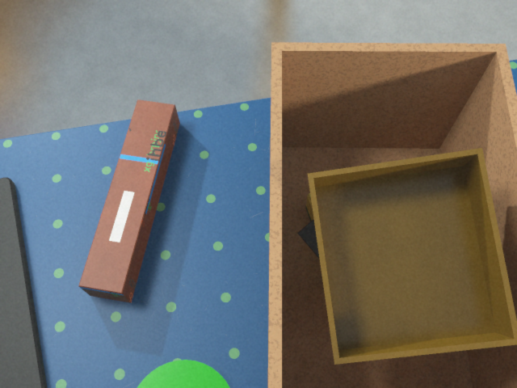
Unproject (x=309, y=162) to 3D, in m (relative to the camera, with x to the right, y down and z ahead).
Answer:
(0.058, -0.035, 0.603)

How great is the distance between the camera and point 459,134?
545 millimetres

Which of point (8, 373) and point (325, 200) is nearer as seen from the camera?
point (325, 200)

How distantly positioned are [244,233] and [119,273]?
13.5 centimetres

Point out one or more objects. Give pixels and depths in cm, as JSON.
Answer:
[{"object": "tray", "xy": [412, 258], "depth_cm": 41.9}]

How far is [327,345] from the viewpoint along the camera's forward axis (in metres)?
0.520

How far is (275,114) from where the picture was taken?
0.434 meters

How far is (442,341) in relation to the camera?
1.287 ft

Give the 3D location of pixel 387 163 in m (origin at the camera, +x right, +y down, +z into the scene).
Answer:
(0.094, -0.022, 0.391)

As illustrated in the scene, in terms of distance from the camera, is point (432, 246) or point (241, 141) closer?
point (432, 246)

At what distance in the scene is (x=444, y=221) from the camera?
0.421 metres

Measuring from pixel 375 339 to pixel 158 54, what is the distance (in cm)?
138.8

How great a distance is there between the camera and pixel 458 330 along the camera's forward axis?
0.407 m

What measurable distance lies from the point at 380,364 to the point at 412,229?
162mm

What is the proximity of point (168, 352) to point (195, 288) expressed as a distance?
0.067 m

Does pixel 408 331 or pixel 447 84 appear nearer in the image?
pixel 408 331

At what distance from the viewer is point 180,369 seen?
20.17 inches

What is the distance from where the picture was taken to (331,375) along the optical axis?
1.670 ft
